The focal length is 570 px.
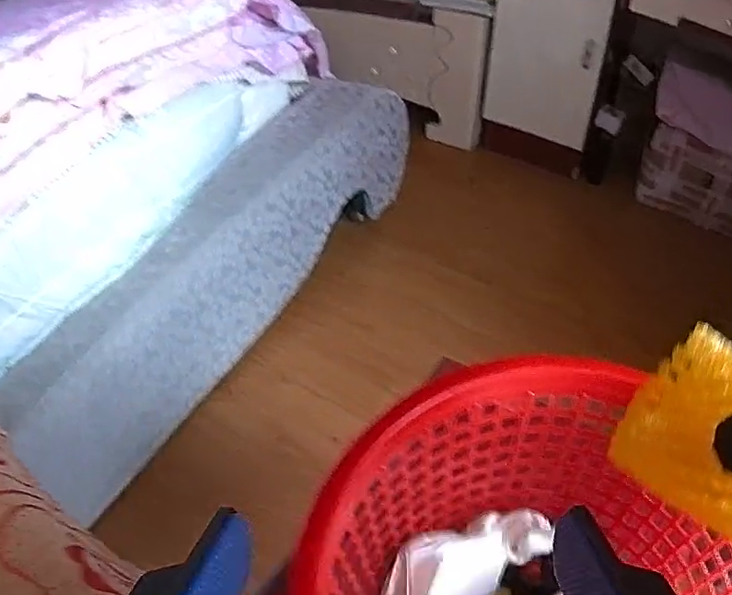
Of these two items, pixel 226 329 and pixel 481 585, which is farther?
pixel 226 329

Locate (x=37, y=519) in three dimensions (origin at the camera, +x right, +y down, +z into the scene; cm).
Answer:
(-10.4, 6.5, 14.5)

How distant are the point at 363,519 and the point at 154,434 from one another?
0.68m

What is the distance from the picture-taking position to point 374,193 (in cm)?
116.3

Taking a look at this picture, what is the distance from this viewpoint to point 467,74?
4.577ft

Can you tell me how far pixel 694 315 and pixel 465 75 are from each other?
826mm

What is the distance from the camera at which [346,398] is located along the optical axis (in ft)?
3.00

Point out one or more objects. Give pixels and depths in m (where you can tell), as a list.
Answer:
- red mesh basket [472, 464]
- white tissue [444, 585]: 0.236 m
- net [702, 449]

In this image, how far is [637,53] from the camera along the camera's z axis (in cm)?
137.9

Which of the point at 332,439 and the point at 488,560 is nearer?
the point at 488,560

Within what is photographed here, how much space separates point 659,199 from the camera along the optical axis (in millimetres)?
1311

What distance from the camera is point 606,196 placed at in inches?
53.51

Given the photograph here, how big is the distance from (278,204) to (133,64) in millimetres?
322

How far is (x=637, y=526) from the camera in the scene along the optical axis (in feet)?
0.84

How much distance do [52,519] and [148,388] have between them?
2.104ft

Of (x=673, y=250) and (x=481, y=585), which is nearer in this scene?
(x=481, y=585)

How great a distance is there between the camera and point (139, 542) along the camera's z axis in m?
0.73

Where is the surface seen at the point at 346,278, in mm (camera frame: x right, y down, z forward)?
(-38, -37, 1114)
